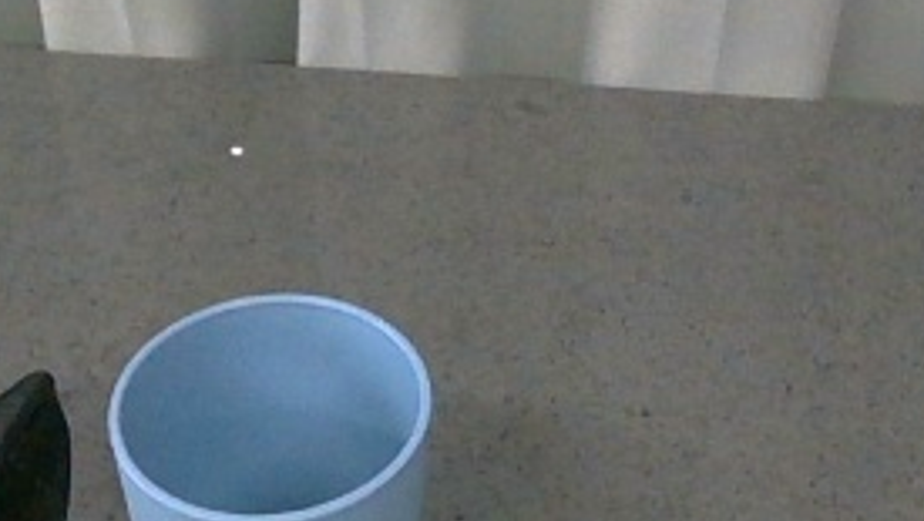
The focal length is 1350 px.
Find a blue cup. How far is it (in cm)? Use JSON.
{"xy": [270, 421], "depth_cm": 38.4}
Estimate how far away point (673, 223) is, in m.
0.577
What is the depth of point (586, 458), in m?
0.457
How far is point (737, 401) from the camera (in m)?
0.482
